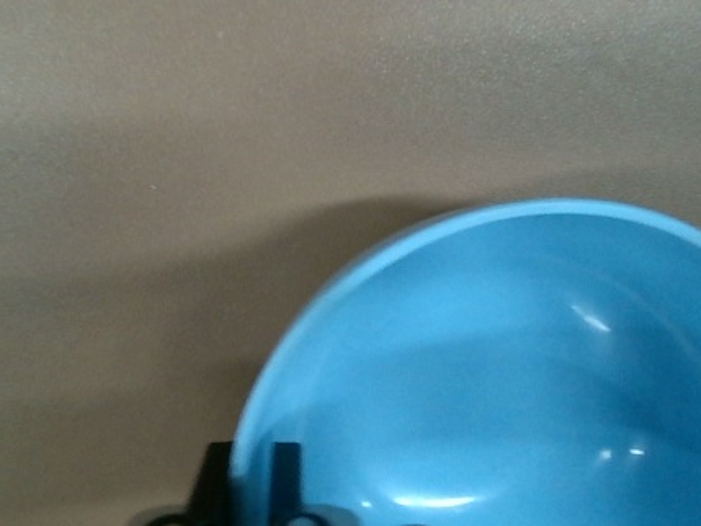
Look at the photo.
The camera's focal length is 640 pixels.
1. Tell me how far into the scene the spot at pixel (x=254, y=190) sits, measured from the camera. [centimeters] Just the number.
16.7
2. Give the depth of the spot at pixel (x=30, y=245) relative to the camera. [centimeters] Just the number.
16.3
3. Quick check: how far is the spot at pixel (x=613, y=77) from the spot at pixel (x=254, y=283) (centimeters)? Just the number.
11.0
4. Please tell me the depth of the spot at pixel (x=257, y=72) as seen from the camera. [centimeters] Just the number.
15.9
